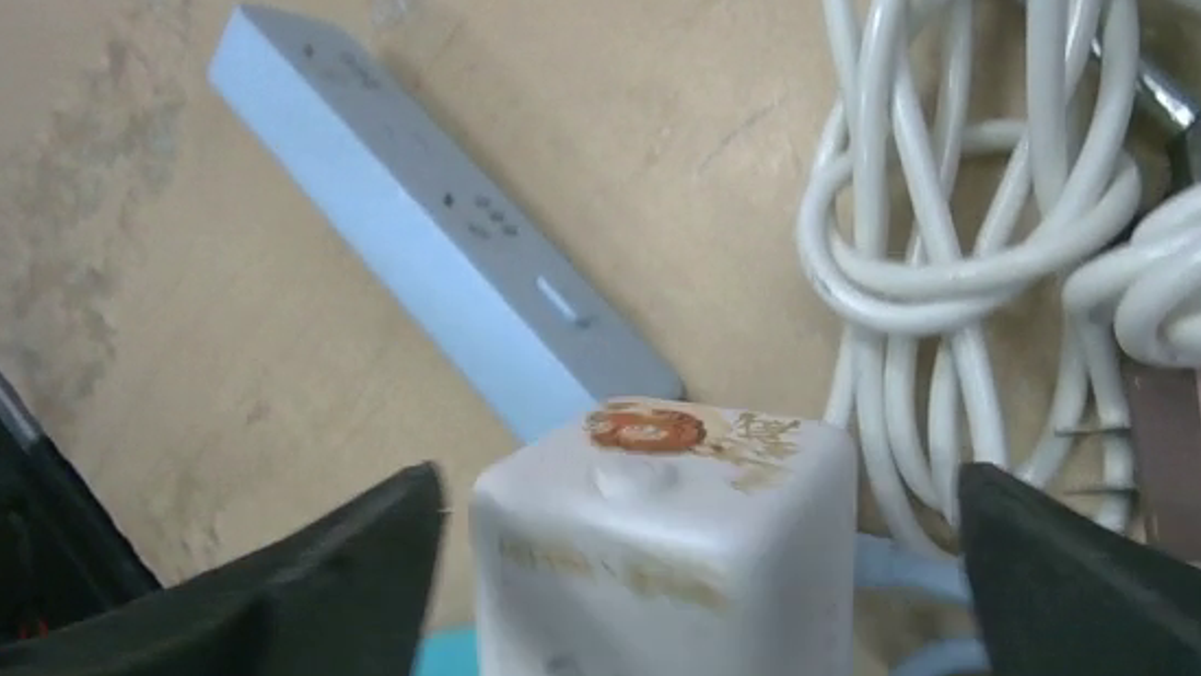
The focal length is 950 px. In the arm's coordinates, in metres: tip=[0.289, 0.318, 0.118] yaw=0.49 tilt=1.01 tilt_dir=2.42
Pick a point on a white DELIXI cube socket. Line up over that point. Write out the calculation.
White DELIXI cube socket: at (666, 519)
Where the gripper would land: (700, 487)
Error right in the picture ≈ 0.010 m, ignoring height (the point only appears left of the landing spot because of the viewpoint)
Error up in the picture ≈ -0.002 m
Picture right, in the arm's axes = (cos(yaw), sin(yaw)) = (cos(0.49), sin(0.49)) = (0.882, 0.471)
Picture up, in the arm's axes = (-sin(yaw), cos(yaw)) = (-0.471, 0.882)
Move = error right * picture right + error up * picture up = 0.010 * (0.882, 0.471) + (-0.002) * (-0.471, 0.882) = (0.010, 0.003) m
New position = tip + move = (0.289, 0.318) + (0.010, 0.003) = (0.299, 0.321) m
Length of the move = sqrt(0.010^2 + 0.003^2) = 0.010 m
Lined up to begin with (within 0.02 m)? 0.010 < 0.02, so yes
